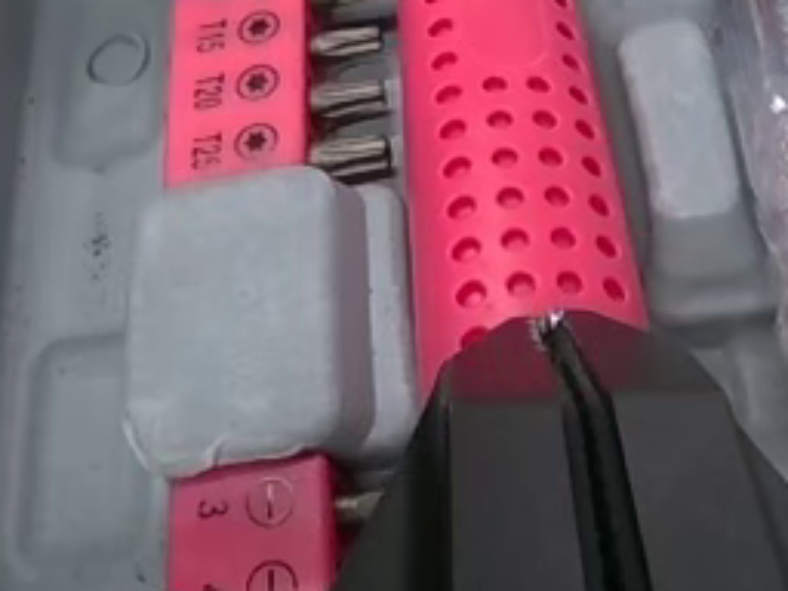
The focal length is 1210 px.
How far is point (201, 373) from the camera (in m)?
0.117
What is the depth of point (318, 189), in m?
0.124
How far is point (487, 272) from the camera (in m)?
0.114
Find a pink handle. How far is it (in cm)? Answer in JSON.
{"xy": [512, 189], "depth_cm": 11.8}
